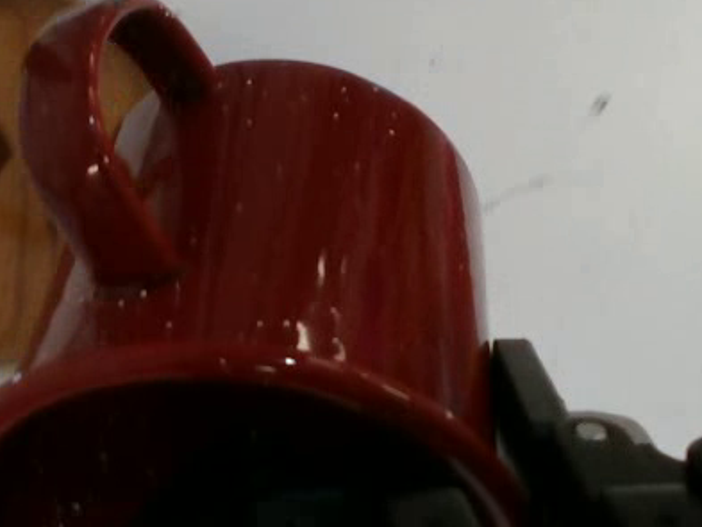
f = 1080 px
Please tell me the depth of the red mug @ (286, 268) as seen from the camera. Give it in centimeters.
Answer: 14.1
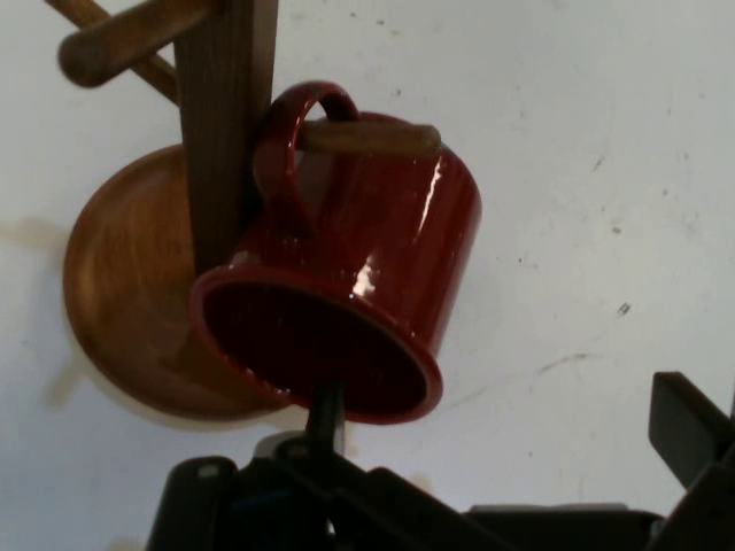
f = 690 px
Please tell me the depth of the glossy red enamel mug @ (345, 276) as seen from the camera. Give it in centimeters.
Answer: 22.2
